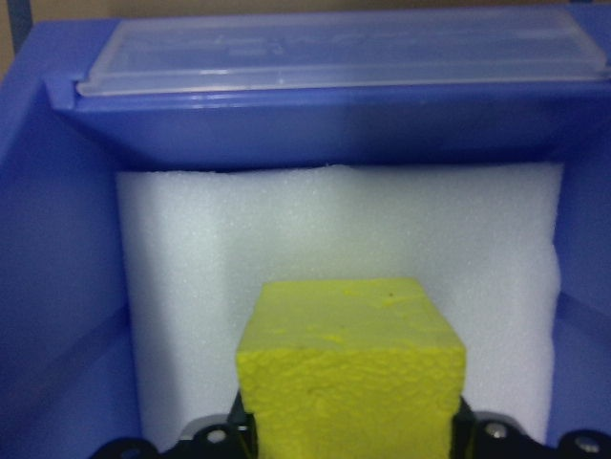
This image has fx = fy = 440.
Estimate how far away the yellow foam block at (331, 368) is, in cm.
11.2
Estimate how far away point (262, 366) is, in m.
0.113
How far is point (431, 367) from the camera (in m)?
0.111
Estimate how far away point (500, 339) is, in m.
0.178
